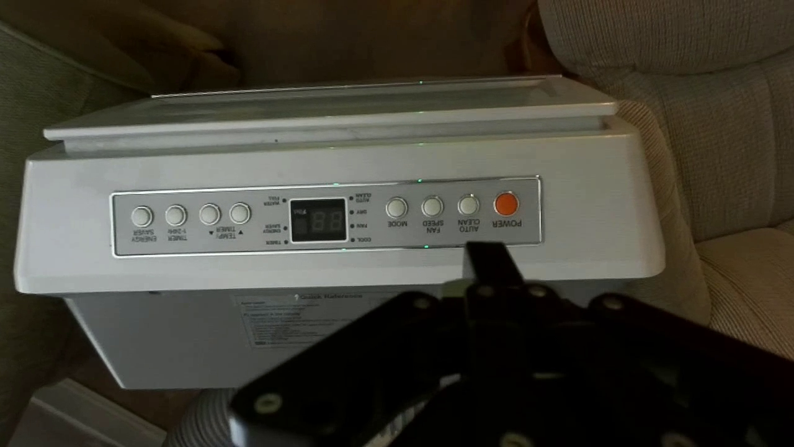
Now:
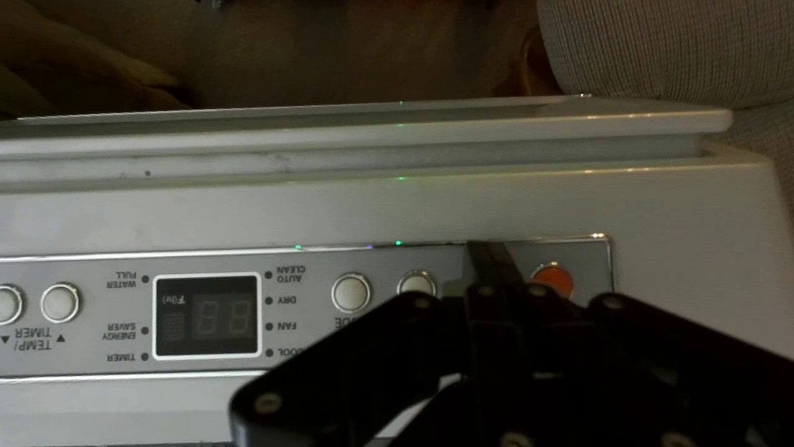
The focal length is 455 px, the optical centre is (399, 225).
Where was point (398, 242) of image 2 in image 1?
[421, 180]
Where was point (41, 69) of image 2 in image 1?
[130, 45]
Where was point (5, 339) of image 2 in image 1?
[211, 232]
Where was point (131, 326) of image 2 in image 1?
[278, 226]
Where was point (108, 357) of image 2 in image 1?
[266, 242]
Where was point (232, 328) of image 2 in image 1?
[332, 226]
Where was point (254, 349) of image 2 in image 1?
[344, 238]
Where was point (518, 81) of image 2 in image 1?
[520, 46]
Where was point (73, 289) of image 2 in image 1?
[246, 206]
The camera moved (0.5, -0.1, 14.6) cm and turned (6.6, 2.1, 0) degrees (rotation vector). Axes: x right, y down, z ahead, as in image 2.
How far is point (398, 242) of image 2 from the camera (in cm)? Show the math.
Match in image 1: (421, 180)
Lens distortion: small
Corrected for the turn = (421, 180) rotated by (-6.6, -2.1, 0) degrees = (404, 233)
Disparity in y = 233 - 242 = -9 px, too small to triangulate
Depth by eye ≈ 17.9 cm
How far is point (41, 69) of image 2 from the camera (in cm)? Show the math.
Match in image 1: (130, 45)
Lens distortion: small
Corrected for the turn = (130, 45) rotated by (-6.6, -2.1, 0) degrees = (118, 100)
Disparity in x = 118 - 41 = 77 px
Pixels from centre = 118 - 399 = -281 px
Depth = (focal length × move right - pixels from centre × move ahead) / disparity = (455 × 0.5 - (-281) × 14.6) / 77 = (227.5 - (-4102.6)) / 77 = 4330.1 / 77 = 56.2 cm
